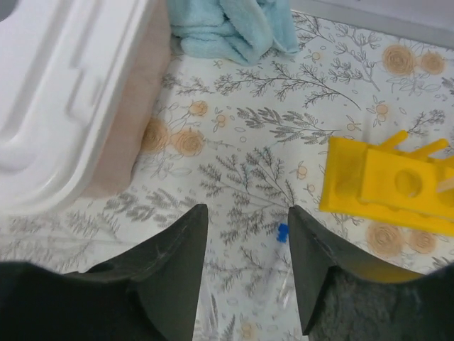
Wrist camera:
(1) With the floral table cover @ x=245, y=123 as the goal, is the required motion of the yellow test-tube rack @ x=382, y=180 to the left or to the right in the image?
Solution: left
(2) vertically in the picture, does the yellow test-tube rack @ x=382, y=180 go down or up to reach the floral table cover @ x=245, y=123?
Solution: up
(3) If the camera-carrying gripper advances 3 inches, do the fingertips travel past the point even with the floral table cover @ x=245, y=123?
Solution: Nope
